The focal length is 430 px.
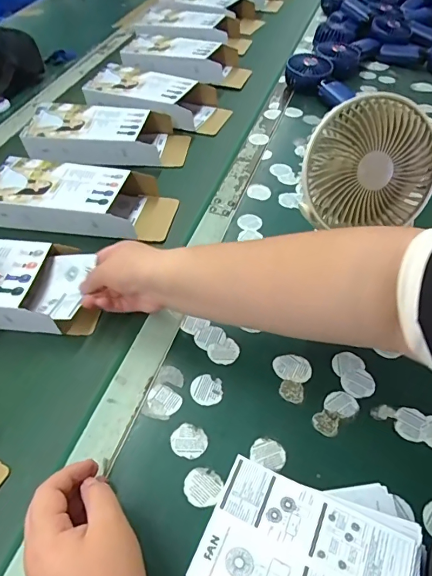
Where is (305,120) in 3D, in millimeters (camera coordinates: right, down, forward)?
(154, -288, 734)

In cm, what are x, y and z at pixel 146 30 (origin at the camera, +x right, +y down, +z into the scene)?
(-14.1, -51.7, 86.0)

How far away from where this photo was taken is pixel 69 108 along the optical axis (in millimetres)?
676

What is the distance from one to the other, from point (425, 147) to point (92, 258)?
38.3 cm

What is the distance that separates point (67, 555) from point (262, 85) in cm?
82.6

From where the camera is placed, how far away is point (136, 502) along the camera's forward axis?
36.4 cm

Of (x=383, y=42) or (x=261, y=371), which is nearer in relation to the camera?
(x=261, y=371)

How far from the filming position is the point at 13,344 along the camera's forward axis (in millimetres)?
470

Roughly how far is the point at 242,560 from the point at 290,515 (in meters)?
0.047

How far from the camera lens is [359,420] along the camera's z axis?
41.5 centimetres

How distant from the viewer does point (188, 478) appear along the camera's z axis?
37.9 cm

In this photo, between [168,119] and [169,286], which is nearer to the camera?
[169,286]

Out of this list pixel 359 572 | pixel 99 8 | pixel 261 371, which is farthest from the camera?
pixel 99 8

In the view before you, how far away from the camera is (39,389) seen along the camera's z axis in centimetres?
44.8

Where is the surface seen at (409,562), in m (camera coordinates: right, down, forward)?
(0.137, 0.194, 0.303)

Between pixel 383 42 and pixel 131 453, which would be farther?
pixel 383 42

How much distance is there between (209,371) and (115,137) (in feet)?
1.283

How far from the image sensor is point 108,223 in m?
0.544

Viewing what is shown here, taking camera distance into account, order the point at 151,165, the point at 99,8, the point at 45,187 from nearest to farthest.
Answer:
1. the point at 45,187
2. the point at 151,165
3. the point at 99,8

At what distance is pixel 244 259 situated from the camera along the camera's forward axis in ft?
1.219

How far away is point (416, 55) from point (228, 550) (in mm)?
926

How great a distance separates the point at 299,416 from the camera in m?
0.416

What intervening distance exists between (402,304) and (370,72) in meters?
0.690
